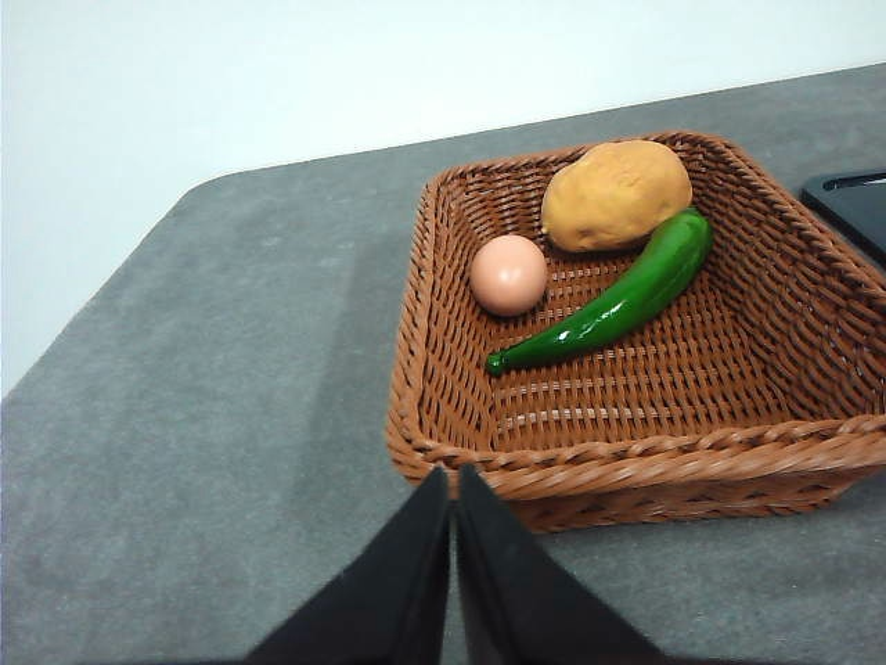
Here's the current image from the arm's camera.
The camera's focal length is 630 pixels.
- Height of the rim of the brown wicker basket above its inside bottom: 5.5 cm
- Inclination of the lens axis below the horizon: 33°
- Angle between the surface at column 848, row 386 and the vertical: 23°
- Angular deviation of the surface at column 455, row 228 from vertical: 25°
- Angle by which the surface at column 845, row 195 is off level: 6°
